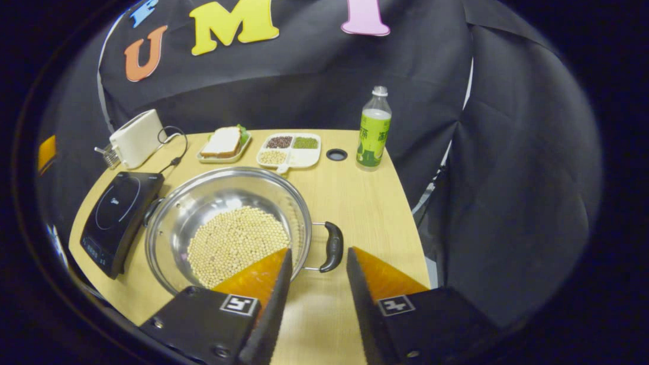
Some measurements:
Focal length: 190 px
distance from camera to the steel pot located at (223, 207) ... 33.7 centimetres
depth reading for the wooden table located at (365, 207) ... 36.2 centimetres
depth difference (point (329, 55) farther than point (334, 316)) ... 32.0 centimetres
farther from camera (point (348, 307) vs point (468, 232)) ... point (468, 232)
